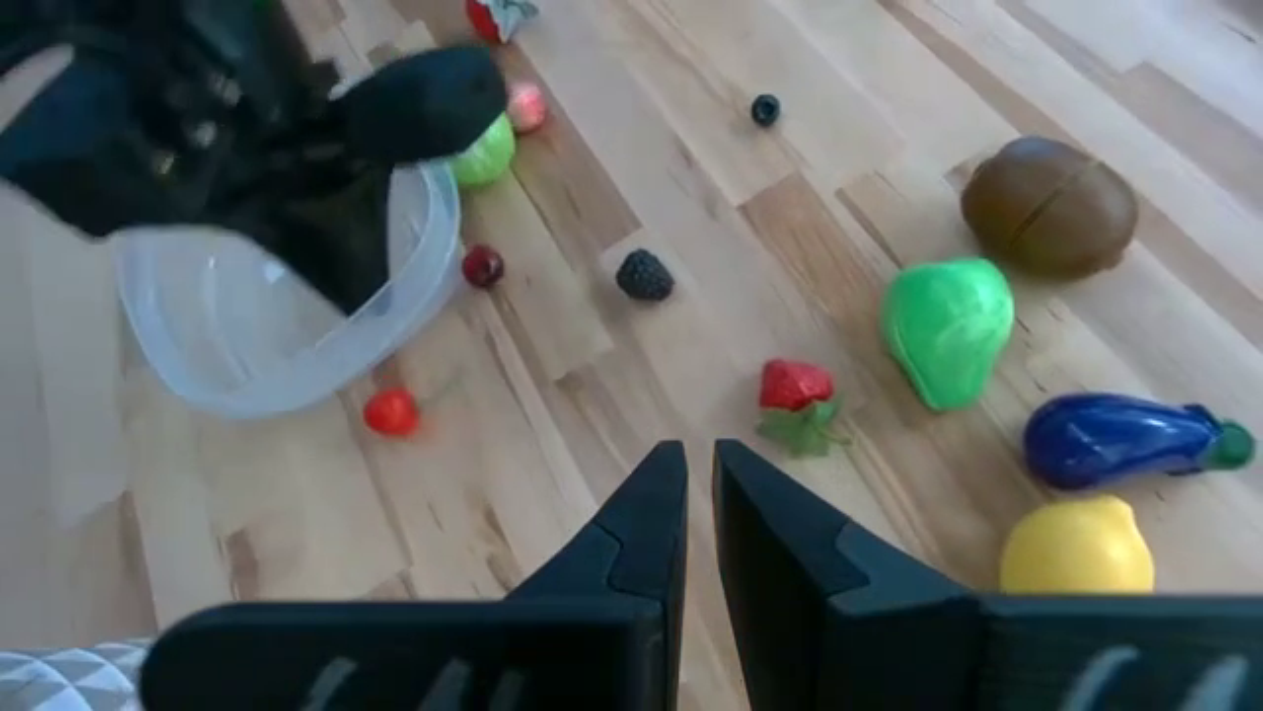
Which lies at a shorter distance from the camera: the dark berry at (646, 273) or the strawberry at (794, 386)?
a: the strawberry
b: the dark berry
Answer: a
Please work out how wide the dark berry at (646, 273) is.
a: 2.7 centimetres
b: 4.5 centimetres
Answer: a
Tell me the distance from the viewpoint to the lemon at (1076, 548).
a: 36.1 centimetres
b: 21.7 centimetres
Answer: b
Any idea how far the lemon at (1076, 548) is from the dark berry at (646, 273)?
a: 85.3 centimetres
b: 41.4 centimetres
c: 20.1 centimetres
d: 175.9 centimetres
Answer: c
